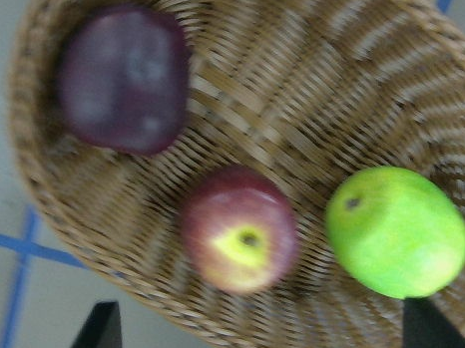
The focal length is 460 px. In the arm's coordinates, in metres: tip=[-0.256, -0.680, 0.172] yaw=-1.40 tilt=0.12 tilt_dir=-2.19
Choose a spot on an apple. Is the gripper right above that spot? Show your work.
Apple: at (238, 236)
Spot straight below the gripper: (227, 198)
Gap right in the picture ≈ 0.006 m
Gap up in the picture ≈ -0.022 m
Picture right, in the arm's axes = (cos(yaw), sin(yaw)) = (cos(-1.40), sin(-1.40)) = (0.170, -0.985)
Picture up, in the arm's axes = (-sin(yaw), cos(yaw)) = (0.985, 0.170)
Move = gap right × picture right + gap up × picture up = 0.006 × (0.170, -0.985) + (-0.022) × (0.985, 0.170) = (-0.021, -0.010) m
New position = tip + move = (-0.256, -0.680) + (-0.021, -0.010) = (-0.277, -0.690) m
Distance to move = √((-0.021)² + (-0.010)²) = 0.023 m
Lined up (within 0.02 m)? 0.023 ≥ 0.02, so no
